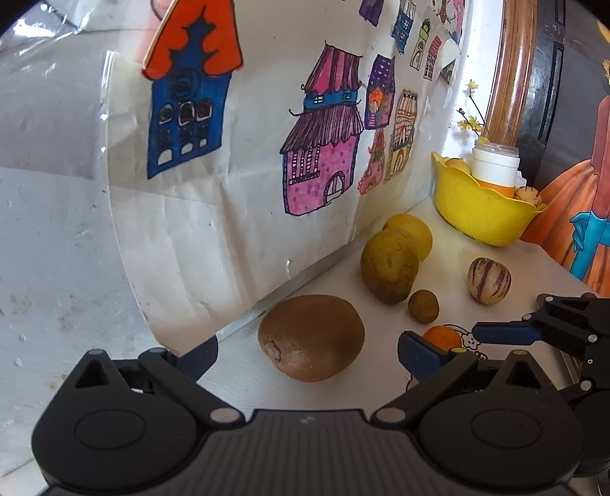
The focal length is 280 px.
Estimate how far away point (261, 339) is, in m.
0.15
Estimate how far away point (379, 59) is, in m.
0.16
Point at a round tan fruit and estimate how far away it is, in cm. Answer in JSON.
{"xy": [388, 259], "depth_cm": 22.5}
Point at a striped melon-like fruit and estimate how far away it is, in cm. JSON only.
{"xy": [488, 276], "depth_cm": 24.5}
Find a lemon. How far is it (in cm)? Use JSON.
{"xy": [407, 223], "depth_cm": 27.5}
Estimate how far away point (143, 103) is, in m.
0.07
